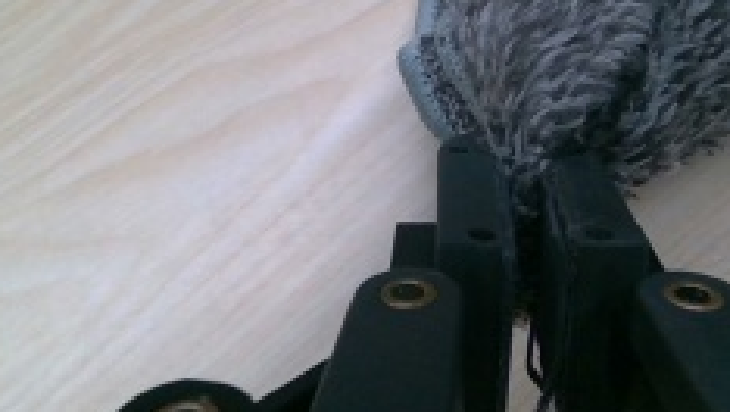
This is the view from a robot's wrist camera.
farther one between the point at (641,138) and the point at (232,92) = the point at (232,92)
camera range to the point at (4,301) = 15.9 cm
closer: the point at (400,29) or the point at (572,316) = the point at (572,316)
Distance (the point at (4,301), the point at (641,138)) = 13.7 cm
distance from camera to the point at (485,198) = 8.6 cm
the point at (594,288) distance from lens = 7.4 cm
